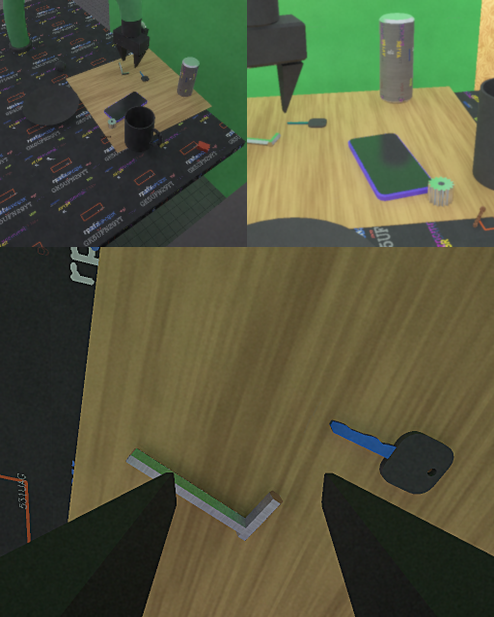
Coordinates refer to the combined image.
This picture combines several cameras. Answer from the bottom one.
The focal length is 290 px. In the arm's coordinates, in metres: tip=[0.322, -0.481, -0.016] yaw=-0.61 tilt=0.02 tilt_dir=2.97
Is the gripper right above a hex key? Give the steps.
Hex key: pixel (209, 500)
Going straight down, the gripper lands at: (250, 455)
Offset right in the picture ≈ -0.020 m
Offset up in the picture ≈ -0.021 m
Picture right, in the arm's axes = (cos(yaw), sin(yaw)) = (cos(-0.61), sin(-0.61)) = (0.820, -0.573)
Picture up, in the arm's axes = (-sin(yaw), cos(yaw)) = (0.573, 0.820)
Move = offset right · picture right + offset up · picture up = -0.020 · (0.820, -0.573) + (-0.021) · (0.573, 0.820) = (-0.028, -0.006) m
Target = tip + move = (0.322, -0.481) + (-0.028, -0.006) = (0.294, -0.487) m
Distance to move = √((-0.028)² + (-0.006)²) = 0.029 m
Lined up (within 0.02 m)? 0.029 ≥ 0.02, so no
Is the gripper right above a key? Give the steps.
Key: pixel (405, 457)
Going straight down, the gripper lands at: (250, 455)
Offset right in the picture ≈ 0.069 m
Offset up in the picture ≈ 0.002 m
Picture right, in the arm's axes = (cos(yaw), sin(yaw)) = (cos(-0.61), sin(-0.61)) = (0.820, -0.573)
Picture up, in the arm's axes = (-sin(yaw), cos(yaw)) = (0.573, 0.820)
Move = offset right · picture right + offset up · picture up = 0.069 · (0.820, -0.573) + 0.002 · (0.573, 0.820) = (0.058, -0.038) m
Target = tip + move = (0.322, -0.481) + (0.058, -0.038) = (0.380, -0.519) m
Distance to move = √(0.058² + (-0.038)²) = 0.069 m
Lined up (within 0.02 m)? 0.069 ≥ 0.02, so no
